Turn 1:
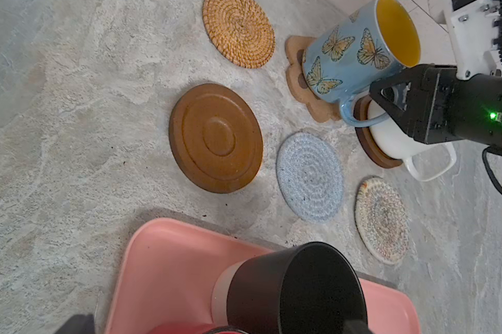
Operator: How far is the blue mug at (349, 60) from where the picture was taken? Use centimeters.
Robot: From the lens, the blue mug at (349, 60) is about 40.6cm away.
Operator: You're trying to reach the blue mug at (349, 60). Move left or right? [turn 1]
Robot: The lateral correction needed for the blue mug at (349, 60) is to the right.
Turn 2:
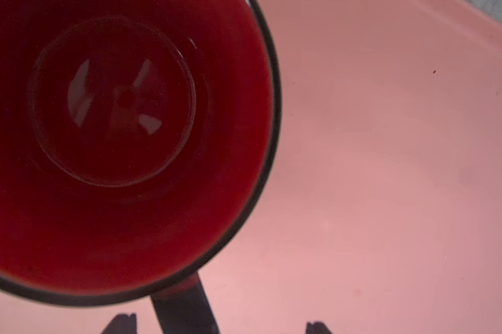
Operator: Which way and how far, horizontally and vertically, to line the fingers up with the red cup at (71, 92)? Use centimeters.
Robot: Pointing the fingers straight at the red cup at (71, 92) calls for a shift of 6.3cm left and 3.3cm up.
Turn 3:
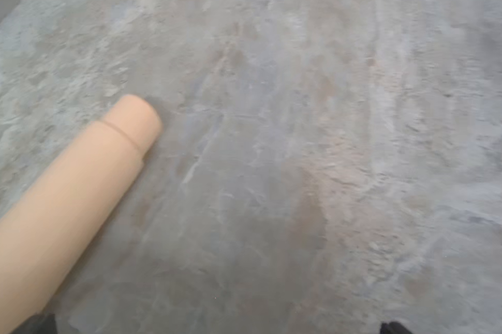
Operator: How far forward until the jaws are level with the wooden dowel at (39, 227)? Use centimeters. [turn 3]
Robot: Moving straight along its axis, the tool tip reaches the level of the wooden dowel at (39, 227) after 4.3cm.
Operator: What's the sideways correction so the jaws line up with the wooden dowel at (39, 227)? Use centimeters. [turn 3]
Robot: The arm's lateral step to align the jaws with the wooden dowel at (39, 227) is 6.7cm left.
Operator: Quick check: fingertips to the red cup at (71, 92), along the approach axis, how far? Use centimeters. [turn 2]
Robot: Only counting the approach direction, the red cup at (71, 92) is forward of the fingertip plane by 8.4cm.
